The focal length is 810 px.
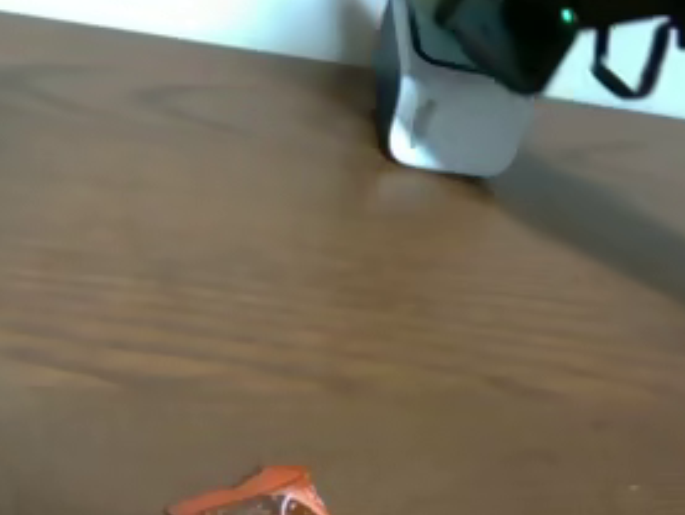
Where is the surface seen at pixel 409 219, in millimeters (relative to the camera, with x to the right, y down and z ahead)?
(39, -22, 470)

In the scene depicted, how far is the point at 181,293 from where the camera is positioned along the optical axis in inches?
14.53

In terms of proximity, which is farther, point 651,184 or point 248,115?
point 651,184

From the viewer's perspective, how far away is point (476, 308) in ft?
1.370

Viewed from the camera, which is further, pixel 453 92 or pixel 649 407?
pixel 453 92

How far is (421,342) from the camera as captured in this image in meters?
0.384

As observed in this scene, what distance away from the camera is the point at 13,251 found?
0.361m

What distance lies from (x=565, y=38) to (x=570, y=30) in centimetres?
1.0

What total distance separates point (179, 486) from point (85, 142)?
232mm

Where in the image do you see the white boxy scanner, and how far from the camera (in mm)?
(448, 110), 498 mm

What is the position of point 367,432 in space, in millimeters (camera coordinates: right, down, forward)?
(10, 72, 330)

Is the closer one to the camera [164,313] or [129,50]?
[164,313]

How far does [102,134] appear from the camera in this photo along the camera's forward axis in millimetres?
458

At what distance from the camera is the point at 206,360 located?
13.34 inches

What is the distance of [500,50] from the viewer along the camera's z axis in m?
0.416

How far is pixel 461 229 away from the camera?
47.7cm

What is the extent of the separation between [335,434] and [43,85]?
295mm

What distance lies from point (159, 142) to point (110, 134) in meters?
0.028
